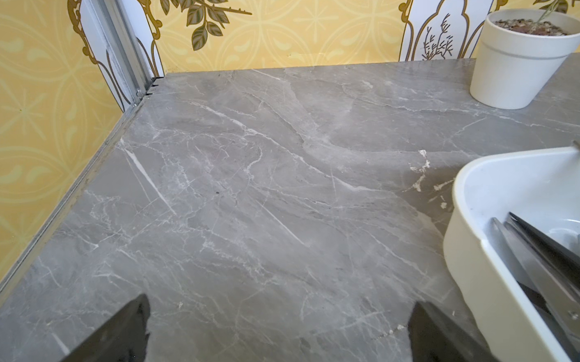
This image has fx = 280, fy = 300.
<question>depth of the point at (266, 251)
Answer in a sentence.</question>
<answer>The range from the camera to the point at (266, 251) is 9 inches.</answer>
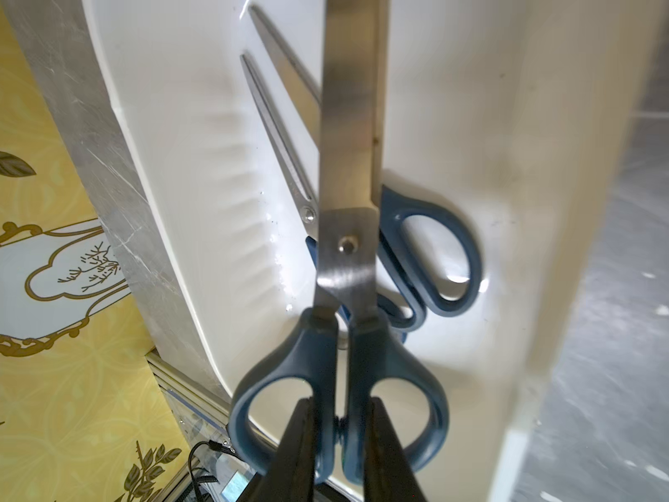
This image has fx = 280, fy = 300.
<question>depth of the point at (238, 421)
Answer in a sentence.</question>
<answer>The range from the camera to the point at (238, 421) is 4 inches.</answer>
